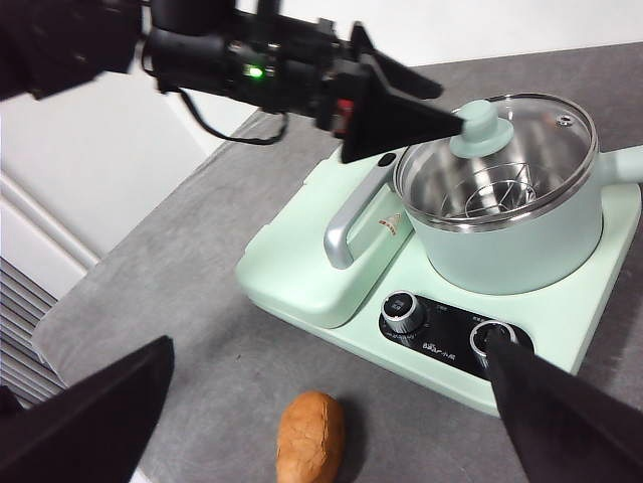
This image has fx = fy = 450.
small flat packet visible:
false
